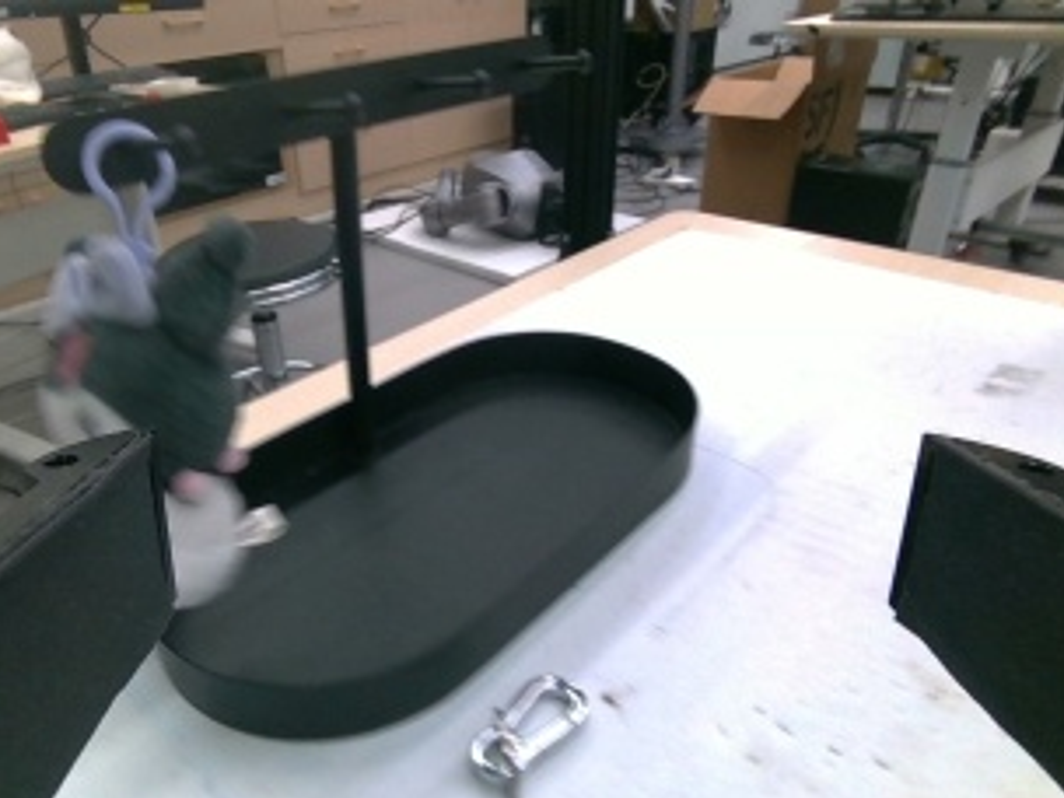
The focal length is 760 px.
Would pulling the plush toy to the right bring it closer to the centre of the photo?
=> yes
If you ran np.fliplr on the photo, which side would the plush toy appear on, left or right?
=> right
